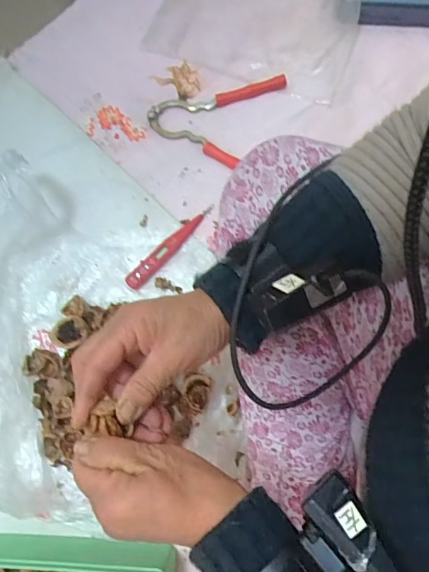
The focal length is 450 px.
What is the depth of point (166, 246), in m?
0.51
